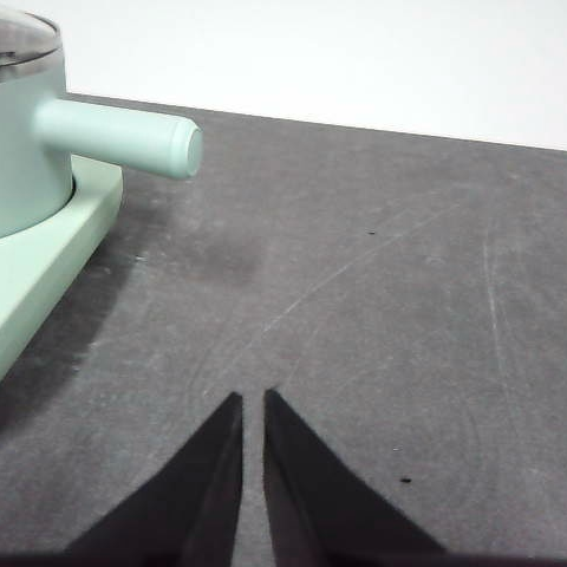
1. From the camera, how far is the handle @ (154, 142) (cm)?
26.7 centimetres
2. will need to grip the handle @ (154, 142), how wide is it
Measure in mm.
28 millimetres
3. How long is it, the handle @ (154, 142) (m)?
0.086 metres
